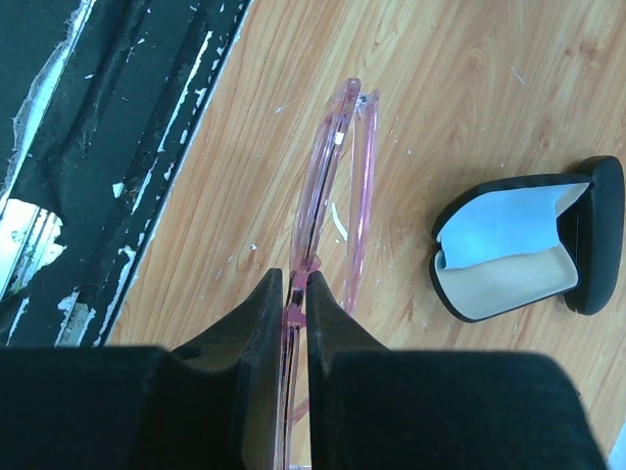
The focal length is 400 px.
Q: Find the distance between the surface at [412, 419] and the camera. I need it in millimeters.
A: 30
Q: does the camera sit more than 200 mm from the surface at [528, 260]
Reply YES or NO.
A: YES
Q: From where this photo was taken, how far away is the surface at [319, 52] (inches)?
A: 9.1
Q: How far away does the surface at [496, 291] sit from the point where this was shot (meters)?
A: 0.318
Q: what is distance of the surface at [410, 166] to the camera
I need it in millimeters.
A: 283
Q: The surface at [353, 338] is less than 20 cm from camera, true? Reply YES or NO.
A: YES
